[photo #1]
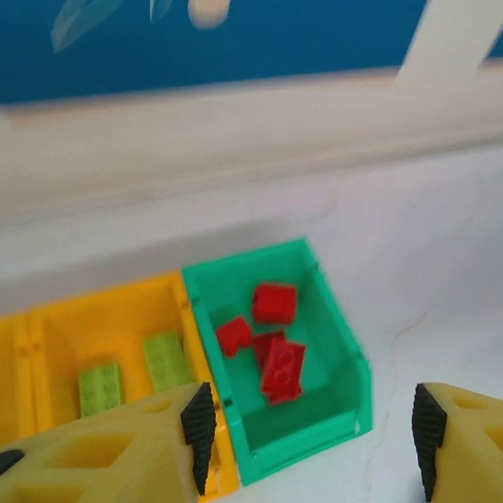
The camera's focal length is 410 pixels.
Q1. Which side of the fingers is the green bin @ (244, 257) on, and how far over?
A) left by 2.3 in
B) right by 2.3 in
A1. A)

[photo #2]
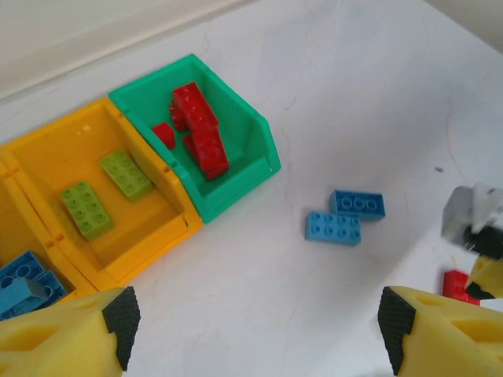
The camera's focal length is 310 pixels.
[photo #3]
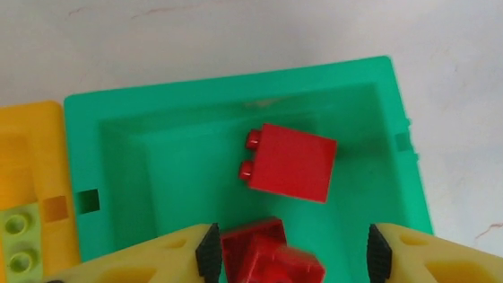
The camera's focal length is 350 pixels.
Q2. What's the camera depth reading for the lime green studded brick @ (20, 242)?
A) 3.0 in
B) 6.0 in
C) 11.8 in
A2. B)

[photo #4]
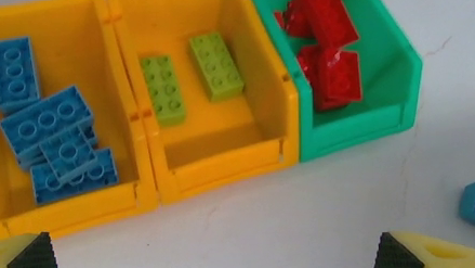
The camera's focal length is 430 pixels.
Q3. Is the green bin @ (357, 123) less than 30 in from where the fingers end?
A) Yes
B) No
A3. A)

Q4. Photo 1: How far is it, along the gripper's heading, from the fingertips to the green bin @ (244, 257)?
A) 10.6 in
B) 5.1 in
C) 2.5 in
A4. A)

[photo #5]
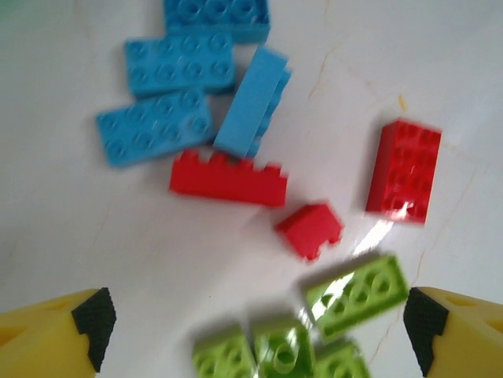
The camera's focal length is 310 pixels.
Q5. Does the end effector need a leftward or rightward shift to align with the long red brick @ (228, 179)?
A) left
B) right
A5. A)

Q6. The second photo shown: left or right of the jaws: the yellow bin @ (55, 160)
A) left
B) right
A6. A)

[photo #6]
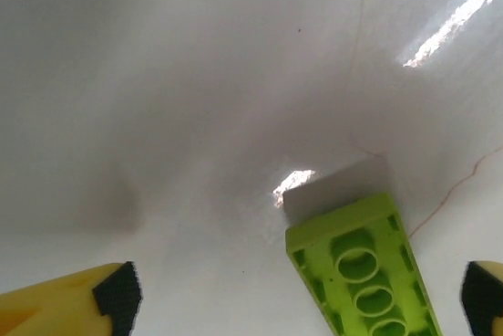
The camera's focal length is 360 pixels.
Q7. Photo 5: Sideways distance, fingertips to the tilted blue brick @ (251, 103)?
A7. Left by 0.1 in

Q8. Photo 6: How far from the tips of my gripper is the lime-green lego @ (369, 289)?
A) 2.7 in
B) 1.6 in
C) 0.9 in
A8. C)

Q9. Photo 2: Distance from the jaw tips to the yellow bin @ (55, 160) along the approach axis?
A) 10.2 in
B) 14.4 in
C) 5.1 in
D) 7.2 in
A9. A)

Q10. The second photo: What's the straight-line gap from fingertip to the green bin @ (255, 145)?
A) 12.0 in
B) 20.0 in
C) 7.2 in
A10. A)

